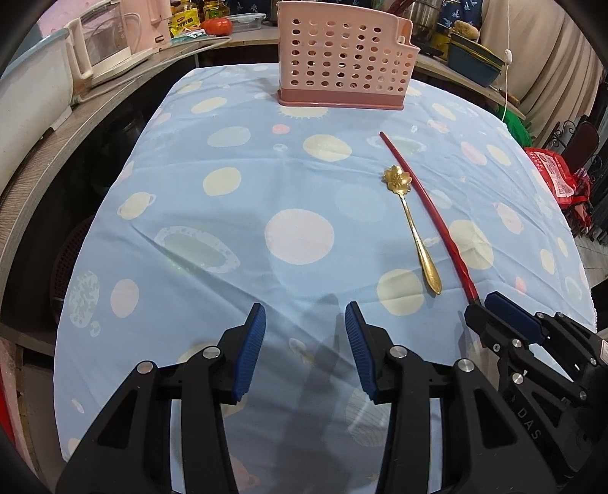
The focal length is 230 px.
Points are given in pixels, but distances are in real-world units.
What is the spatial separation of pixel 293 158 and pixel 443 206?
0.487ft

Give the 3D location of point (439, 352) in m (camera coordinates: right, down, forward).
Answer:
(0.089, 0.071, 0.125)

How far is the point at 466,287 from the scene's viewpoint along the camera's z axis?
0.483ft

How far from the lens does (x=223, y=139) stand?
8.73 inches

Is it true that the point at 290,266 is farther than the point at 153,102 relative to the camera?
No

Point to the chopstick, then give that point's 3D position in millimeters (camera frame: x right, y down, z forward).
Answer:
(429,205), at (112, -37, 185)

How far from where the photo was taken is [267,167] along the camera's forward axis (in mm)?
200

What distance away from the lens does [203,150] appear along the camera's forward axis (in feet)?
0.697

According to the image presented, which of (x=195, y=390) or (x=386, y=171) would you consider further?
(x=386, y=171)

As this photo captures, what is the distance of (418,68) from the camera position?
0.480m

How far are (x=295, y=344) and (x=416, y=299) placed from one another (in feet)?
0.283

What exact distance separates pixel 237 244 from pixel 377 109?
0.268 meters

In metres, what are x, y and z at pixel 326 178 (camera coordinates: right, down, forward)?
(0.019, -0.059, 0.196)

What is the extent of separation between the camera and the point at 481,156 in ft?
0.804

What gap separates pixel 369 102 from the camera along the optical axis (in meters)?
0.271

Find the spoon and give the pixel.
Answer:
(412,228)

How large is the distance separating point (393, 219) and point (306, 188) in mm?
75

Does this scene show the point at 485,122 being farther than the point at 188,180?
Yes

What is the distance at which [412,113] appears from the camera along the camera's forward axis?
28.1cm

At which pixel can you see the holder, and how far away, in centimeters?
(342, 57), 21.3 centimeters
